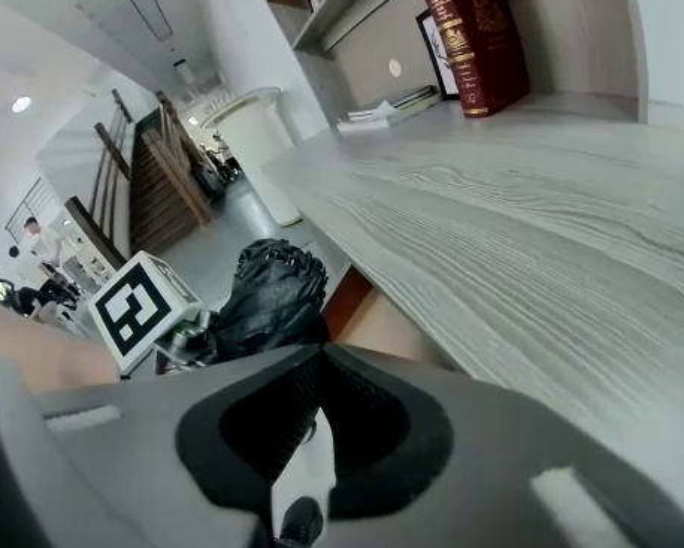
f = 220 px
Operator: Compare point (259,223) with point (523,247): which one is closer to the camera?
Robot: point (523,247)
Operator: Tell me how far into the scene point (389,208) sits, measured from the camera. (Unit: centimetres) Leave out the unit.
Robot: 19.8
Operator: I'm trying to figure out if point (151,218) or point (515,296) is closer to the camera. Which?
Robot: point (515,296)
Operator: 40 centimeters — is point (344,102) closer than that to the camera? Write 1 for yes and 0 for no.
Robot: 0
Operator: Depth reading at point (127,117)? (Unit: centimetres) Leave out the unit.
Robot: 338.3
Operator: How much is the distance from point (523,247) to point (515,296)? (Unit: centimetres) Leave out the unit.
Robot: 3.5
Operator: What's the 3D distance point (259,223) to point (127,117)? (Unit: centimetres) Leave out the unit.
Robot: 609.1
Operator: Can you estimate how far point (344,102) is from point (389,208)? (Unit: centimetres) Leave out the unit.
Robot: 87.8
